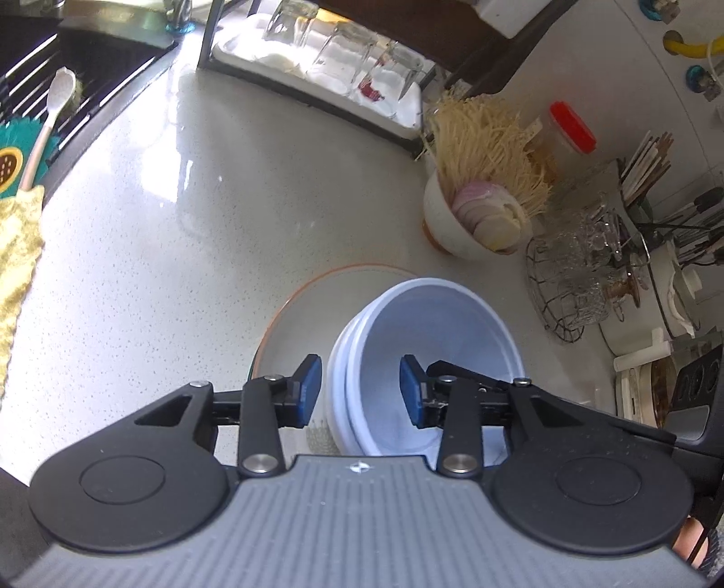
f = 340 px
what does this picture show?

a black gripper is holding the rim of a white bowl over a plate on a speckled kitchen counter.

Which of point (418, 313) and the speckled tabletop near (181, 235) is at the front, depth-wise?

point (418, 313)

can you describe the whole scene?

it's a kitchen counter seen from above, with a gripper in the foreground pinching a white bowl tipped on its side over a plate. behind it are a smaller bowl of noodles and sliced onion, a rack with glasses, and a wire basket. a dark sink area with a spoon and a yellow cloth is on the left.

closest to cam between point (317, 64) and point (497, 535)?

point (497, 535)

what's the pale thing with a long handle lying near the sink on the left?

a spoon

